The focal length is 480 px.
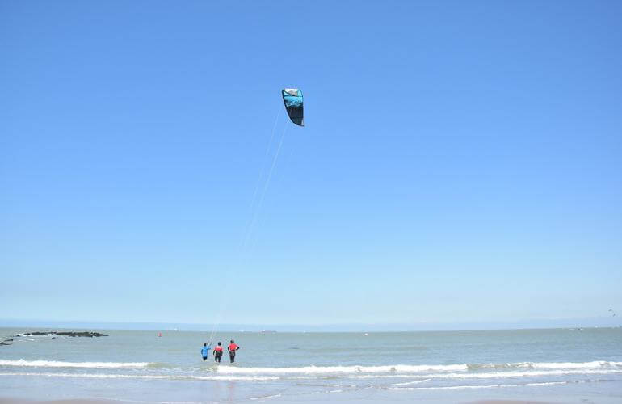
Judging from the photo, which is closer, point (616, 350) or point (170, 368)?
point (170, 368)

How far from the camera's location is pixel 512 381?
1680 cm

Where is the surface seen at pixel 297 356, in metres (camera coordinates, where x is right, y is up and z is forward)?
(-0.91, -10.52, 32.47)

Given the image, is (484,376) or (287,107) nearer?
(287,107)

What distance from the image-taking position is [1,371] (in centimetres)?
2036

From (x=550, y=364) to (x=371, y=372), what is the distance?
10321mm

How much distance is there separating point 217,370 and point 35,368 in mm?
8641

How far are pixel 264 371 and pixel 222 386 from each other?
710 centimetres

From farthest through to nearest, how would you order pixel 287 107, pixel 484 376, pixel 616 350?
pixel 616 350
pixel 484 376
pixel 287 107

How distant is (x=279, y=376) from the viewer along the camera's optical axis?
19016 mm

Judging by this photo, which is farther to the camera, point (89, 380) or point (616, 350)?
point (616, 350)

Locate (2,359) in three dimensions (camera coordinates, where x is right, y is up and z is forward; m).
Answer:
(-17.96, -9.13, 27.77)

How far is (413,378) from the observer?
17766mm

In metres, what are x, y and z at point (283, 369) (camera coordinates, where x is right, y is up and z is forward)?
(-1.36, -8.18, 23.30)

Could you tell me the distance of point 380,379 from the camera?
17.4 m

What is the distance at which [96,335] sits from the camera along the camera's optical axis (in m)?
79.1

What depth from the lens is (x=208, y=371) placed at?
20.6 m

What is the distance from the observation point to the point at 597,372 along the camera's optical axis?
19.3 m

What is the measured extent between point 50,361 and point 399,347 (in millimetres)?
27263

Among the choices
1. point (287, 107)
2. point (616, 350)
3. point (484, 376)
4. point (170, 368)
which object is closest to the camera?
point (287, 107)

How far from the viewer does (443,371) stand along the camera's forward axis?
2173 centimetres

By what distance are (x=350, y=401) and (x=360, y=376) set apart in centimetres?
703

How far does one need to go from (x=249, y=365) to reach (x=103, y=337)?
5898cm
